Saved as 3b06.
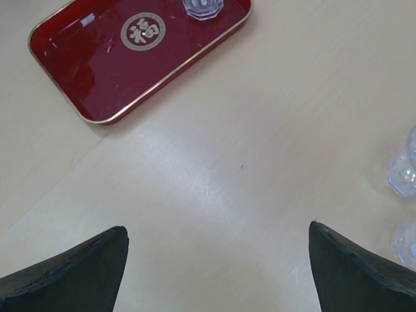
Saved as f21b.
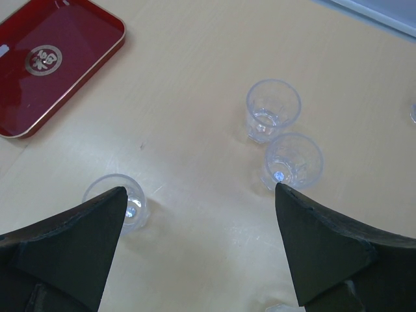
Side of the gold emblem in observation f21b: left.
